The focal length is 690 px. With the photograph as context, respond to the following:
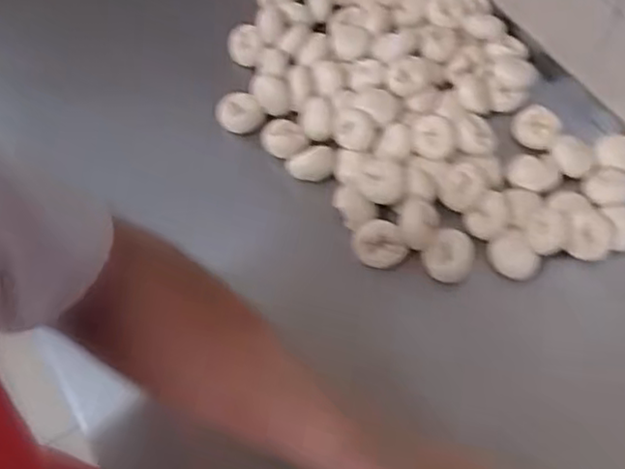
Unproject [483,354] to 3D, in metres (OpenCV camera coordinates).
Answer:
(0.194, 0.136, 0.795)

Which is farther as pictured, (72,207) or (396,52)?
(396,52)

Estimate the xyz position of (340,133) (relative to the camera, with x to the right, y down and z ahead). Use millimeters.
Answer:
(29, -106, 733)

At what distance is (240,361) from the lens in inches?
18.59

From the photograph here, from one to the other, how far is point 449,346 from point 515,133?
0.253m

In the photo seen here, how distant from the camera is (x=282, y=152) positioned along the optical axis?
74.5 centimetres

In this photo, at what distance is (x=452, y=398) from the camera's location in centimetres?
82.1

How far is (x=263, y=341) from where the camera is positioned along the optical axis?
0.468 m

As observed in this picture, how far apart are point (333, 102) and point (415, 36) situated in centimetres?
12.7

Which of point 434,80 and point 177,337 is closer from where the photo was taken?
point 177,337

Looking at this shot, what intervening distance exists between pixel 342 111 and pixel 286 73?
0.326 ft

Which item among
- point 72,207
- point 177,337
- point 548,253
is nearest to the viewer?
point 72,207

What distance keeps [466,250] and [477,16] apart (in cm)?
29.6

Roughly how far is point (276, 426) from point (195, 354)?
0.241 feet

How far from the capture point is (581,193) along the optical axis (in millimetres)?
711

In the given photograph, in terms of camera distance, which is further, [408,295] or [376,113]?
[408,295]

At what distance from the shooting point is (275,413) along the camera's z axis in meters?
0.473

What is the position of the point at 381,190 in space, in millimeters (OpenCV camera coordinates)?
(69, -44, 693)

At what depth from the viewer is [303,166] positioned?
2.388ft

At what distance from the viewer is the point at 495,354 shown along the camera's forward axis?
787 mm

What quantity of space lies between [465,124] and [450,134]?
0.019m

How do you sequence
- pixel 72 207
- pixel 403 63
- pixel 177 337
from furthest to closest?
pixel 403 63 > pixel 177 337 > pixel 72 207

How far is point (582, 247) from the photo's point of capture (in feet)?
2.177
